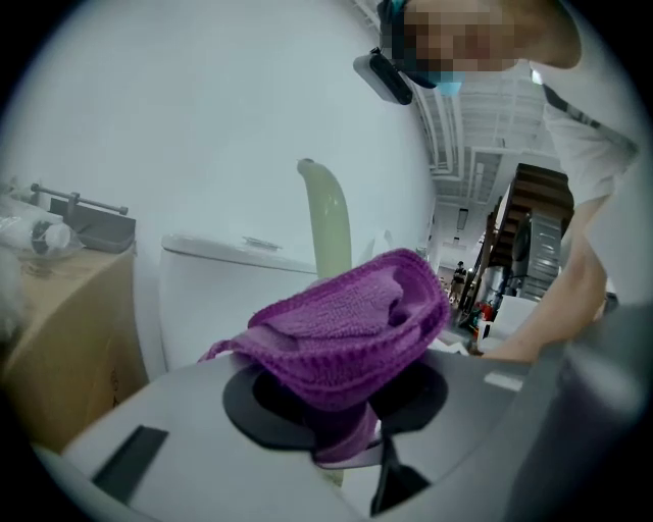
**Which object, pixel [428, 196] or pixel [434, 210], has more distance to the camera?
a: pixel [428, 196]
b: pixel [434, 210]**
b: pixel [434, 210]

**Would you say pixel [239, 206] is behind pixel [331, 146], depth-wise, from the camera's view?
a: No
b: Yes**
a: No

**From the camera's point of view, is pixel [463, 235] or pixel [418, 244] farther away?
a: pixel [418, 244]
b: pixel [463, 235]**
b: pixel [463, 235]

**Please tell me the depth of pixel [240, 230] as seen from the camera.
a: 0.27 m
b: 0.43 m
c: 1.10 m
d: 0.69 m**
b: 0.43 m

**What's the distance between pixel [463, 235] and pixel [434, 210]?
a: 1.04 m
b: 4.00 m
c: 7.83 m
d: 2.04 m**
d: 2.04 m

